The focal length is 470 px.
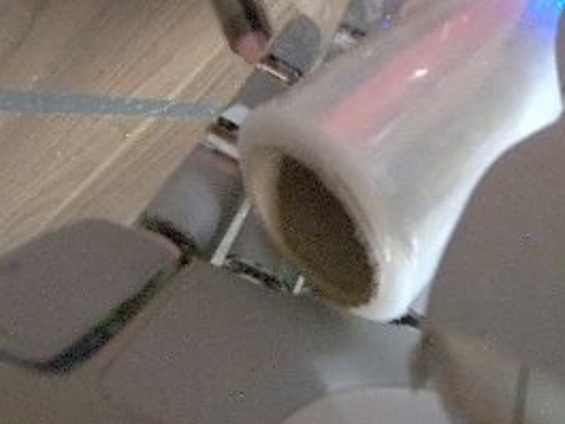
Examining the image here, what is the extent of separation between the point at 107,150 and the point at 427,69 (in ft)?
0.961

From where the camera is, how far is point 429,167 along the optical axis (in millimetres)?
85

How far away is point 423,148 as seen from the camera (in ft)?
0.281

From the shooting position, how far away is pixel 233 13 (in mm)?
172

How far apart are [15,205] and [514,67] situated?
358 millimetres

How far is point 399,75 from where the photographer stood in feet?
0.296

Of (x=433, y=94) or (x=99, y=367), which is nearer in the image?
(x=99, y=367)

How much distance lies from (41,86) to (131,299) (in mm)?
220

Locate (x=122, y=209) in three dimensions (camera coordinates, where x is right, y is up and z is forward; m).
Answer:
(-0.144, 0.003, 0.473)

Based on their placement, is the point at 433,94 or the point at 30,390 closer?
the point at 30,390

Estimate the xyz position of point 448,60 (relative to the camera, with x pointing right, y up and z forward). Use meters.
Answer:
(0.035, 0.029, 0.093)

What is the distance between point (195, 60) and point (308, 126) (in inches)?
8.72

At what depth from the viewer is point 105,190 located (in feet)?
1.347

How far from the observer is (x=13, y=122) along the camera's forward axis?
0.274 m

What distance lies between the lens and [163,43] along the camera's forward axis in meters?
0.262

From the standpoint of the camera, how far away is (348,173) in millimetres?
82

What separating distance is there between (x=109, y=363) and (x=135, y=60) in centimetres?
23.0

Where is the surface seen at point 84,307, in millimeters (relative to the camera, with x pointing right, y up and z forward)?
(-25, -11, 67)

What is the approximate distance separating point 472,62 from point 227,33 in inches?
4.17

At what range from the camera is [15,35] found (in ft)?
0.713
